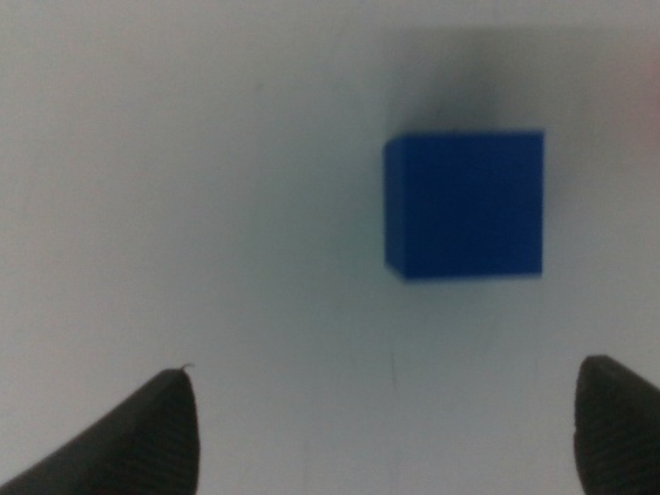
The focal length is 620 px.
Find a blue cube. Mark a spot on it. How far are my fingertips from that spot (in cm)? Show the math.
Where the fingertips would meet: at (387, 409), depth ≈ 11.9 cm
Blue cube: at (464, 178), depth ≈ 21.4 cm
Forward = object depth - fingertip depth = 21.4 - 11.9 = 9.5 cm
Right of the fingertips ≈ 3.0 cm
Down from the fingertips ≈ -5.5 cm
Total distance = √(forward² + right² + down²) = √(9.5² + 3.0² + (-5.5)²) = 11.4 cm
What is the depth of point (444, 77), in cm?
25.6
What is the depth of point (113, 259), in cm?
25.0
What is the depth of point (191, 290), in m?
0.255
